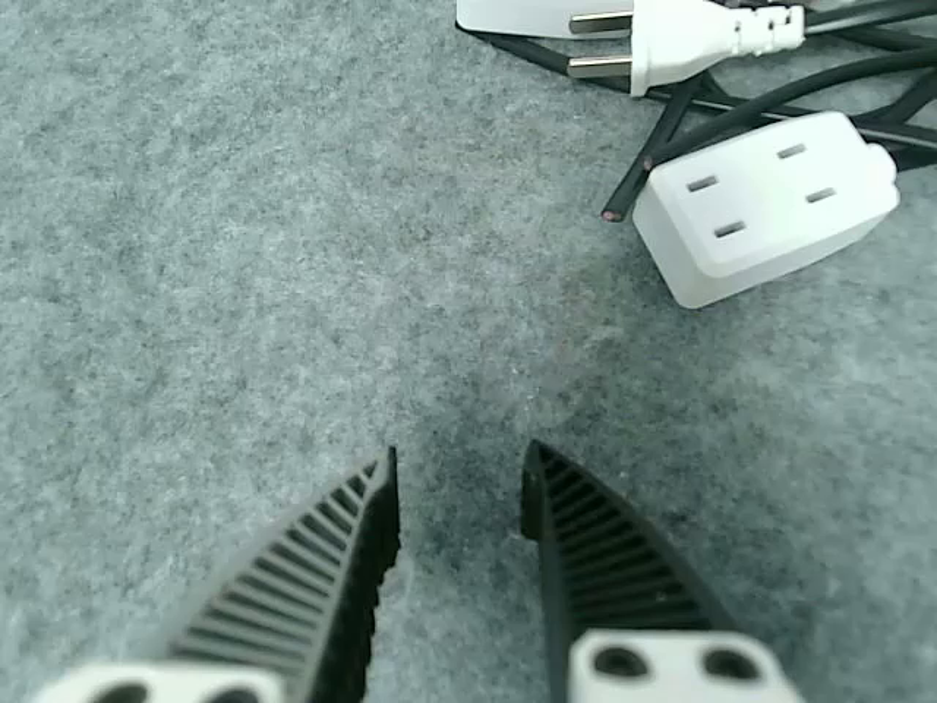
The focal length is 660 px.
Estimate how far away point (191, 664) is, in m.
0.077
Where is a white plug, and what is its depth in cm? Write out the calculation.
Position in the image: (740, 213)
Edges: (648, 248), (888, 155)
Size in pixels = √((888 - 648)² + (248 - 155)²) = 257 px
True size ≈ 5.5 cm
Depth = focal length × true size / size in pixels = 660 × 5.5 / 257 = 14.1 cm
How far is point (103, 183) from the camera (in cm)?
19.0
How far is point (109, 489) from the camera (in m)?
0.165
